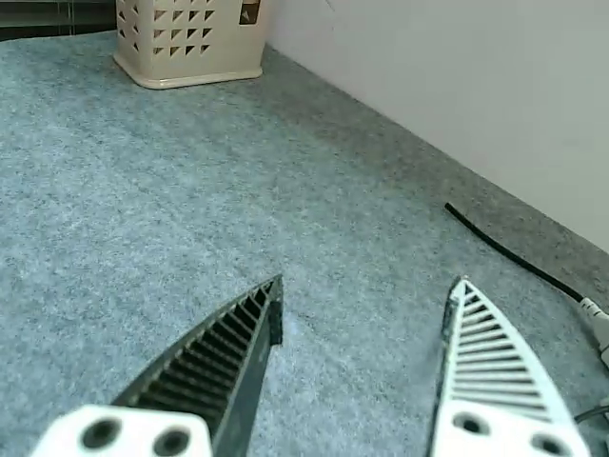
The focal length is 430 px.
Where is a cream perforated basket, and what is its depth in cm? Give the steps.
Location: (191, 39)
Edge pixels: (117, 44), (265, 44)
Size in pixels = 265 − 117 = 148 px
Actual size ≈ 13.6 cm
Depth = focal length × actual size ÷ size in pixels = 430 × 13.6 ÷ 148 = 39.5 cm
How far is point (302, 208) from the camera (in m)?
0.32
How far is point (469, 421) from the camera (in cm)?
7.6
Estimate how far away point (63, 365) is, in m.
0.19
